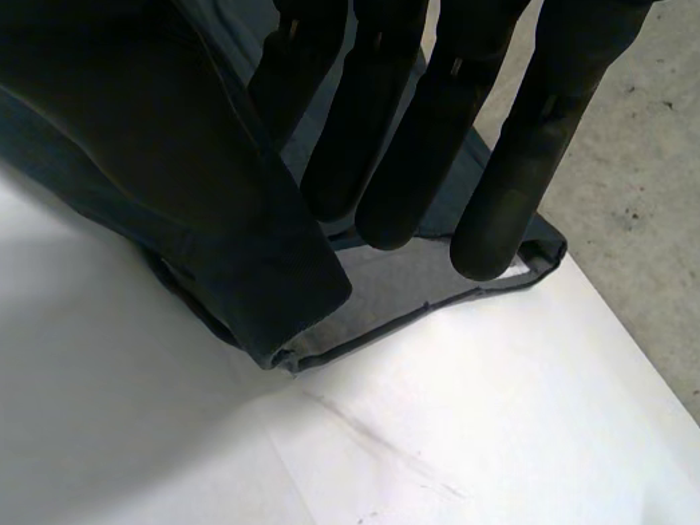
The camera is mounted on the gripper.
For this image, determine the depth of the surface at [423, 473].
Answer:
About 201 mm from the camera.
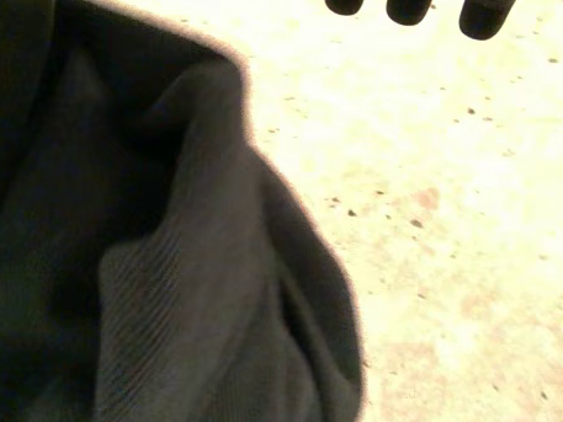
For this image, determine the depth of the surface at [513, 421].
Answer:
About 546 mm from the camera.
